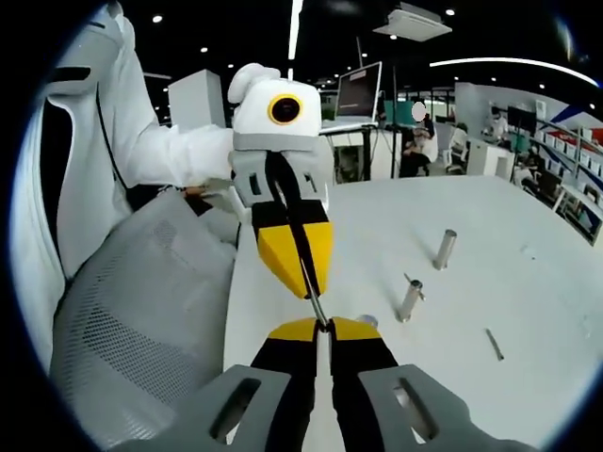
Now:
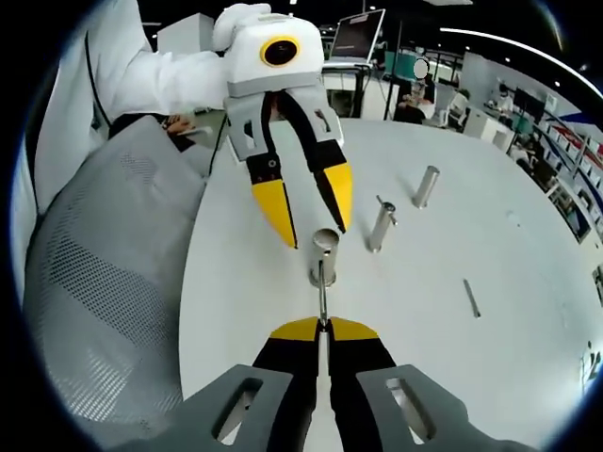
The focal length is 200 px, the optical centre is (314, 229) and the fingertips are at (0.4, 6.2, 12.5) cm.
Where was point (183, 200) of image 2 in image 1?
[210, 270]
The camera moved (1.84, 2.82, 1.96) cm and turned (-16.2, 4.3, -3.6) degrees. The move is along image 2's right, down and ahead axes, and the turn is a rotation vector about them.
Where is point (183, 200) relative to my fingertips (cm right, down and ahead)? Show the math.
Same point in image 1: (210, 270)
Lens distortion: too large to triangulate
Depth by eye: about 25.3 cm
Right of the camera: about -20.0 cm
Down from the camera: about -4.5 cm
From the fingertips = (right, down, depth) - fingertips = (-20.0, -4.5, 25.3) - (0.4, 6.2, 12.5) = (-20.4, -10.7, 12.8) cm
If I closed now, would that point be between the fingertips? no
